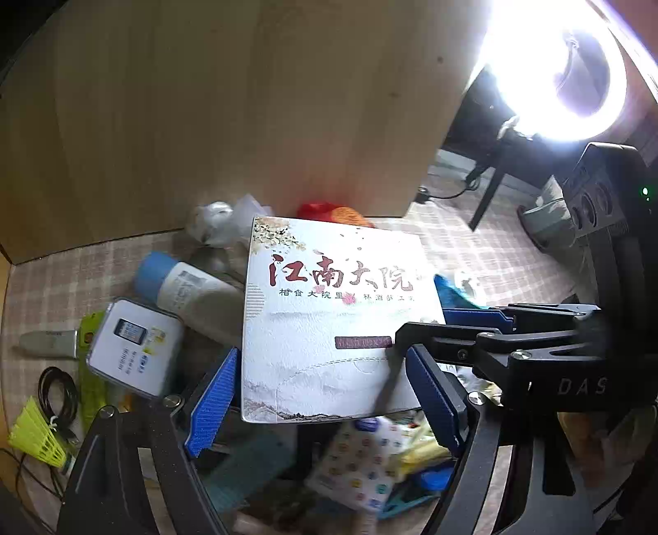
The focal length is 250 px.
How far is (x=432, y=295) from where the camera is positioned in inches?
5.55

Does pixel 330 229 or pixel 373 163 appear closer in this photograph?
pixel 330 229

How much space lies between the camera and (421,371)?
0.090 meters

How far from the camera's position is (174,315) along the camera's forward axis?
0.591 ft

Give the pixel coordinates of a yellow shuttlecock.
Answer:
(37,436)

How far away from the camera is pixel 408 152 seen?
228 mm

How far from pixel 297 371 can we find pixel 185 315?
0.130 meters

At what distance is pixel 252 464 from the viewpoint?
5.49 inches

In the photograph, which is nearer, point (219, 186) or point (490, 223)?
point (219, 186)

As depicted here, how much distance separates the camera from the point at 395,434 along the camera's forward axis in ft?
0.461

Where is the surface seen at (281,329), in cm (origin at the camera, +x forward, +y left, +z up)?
(10.7, 1.9, -2.3)

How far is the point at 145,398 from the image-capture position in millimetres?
126

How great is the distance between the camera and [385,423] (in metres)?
0.146

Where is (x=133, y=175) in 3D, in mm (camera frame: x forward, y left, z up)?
(169, 176, 92)

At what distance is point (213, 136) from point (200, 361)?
187mm

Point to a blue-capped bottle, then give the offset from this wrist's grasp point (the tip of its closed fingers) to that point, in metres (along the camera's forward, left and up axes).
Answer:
(185, 284), offset (0.056, 0.116, 0.028)

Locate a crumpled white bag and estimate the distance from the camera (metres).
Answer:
(218, 218), 0.209 metres

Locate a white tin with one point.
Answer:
[132, 349]

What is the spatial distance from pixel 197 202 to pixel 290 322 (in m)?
0.180

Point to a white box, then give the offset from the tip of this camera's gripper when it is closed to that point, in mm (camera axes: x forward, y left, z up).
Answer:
[329, 321], offset (-16, -2, 14)

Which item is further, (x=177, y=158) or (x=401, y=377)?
(x=177, y=158)

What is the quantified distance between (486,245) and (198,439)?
427mm

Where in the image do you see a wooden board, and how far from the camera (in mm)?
(246, 103), 156 mm
